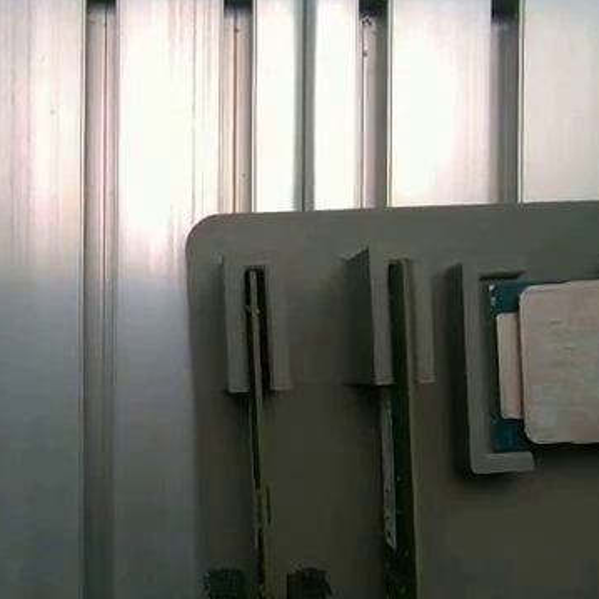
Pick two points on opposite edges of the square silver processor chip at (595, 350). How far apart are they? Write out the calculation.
Actual span ≈ 4.3 cm
Endpoints: (593, 280), (598, 440)
Apparent span = √((598 - 593)² + (440 - 280)²) = 160 px
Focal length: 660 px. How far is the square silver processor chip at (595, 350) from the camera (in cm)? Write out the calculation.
Depth = focal length · actual span / apparent span = 660 · 4.3 / 160 = 17.7 cm
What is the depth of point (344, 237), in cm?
18.6
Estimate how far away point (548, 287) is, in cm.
17.4
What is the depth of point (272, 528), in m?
0.185
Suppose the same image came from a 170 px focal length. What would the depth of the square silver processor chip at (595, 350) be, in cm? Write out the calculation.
Depth = focal length · actual span / apparent span = 170 · 4.3 / 160 = 4.6 cm
